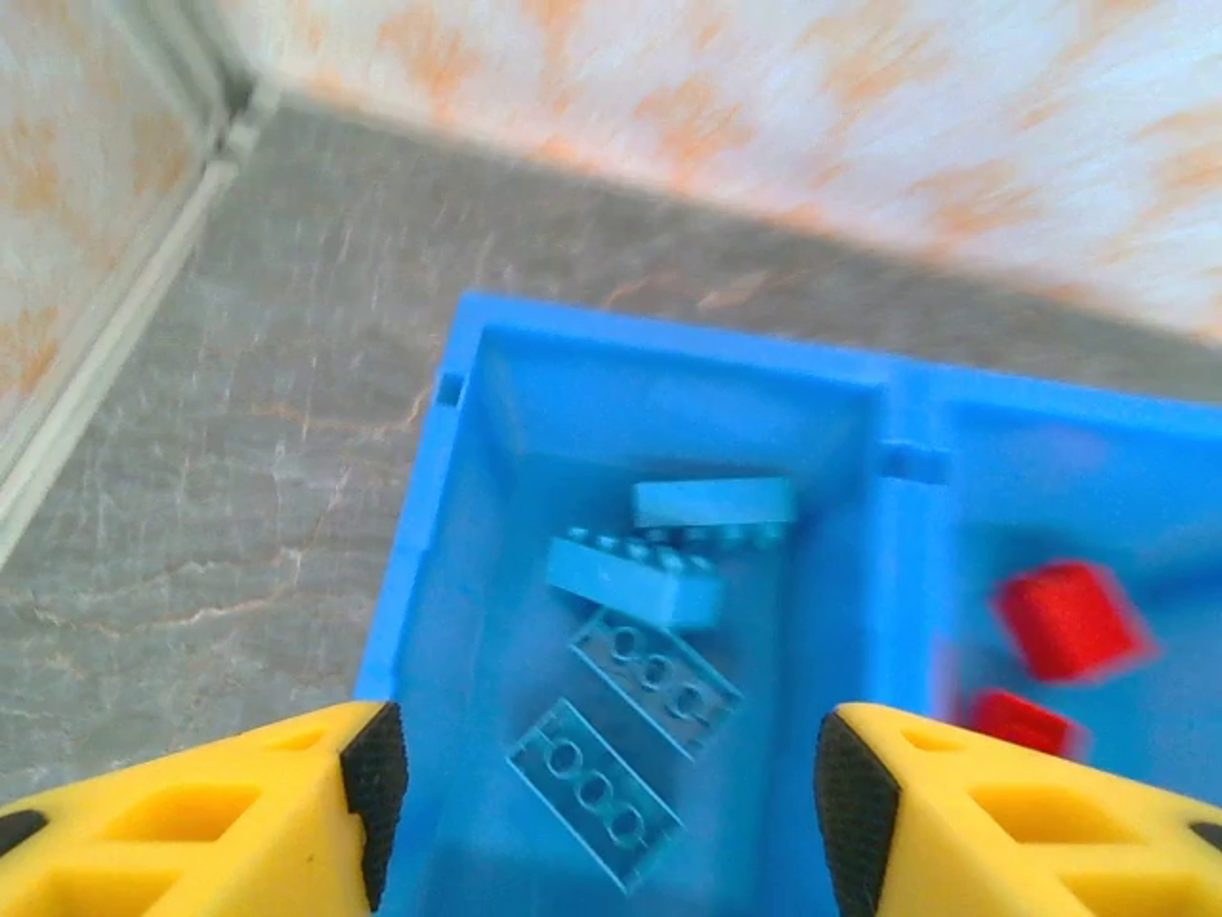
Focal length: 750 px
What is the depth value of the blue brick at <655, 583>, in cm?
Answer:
Looks like 28.8 centimetres.
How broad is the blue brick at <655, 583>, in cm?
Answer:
About 2.9 centimetres across.
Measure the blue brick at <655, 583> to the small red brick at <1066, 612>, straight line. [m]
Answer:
Approximately 0.163 metres.
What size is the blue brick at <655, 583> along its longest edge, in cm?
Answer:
Estimated 7.2 centimetres.
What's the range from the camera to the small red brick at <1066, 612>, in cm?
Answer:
Approximately 29.3 centimetres.
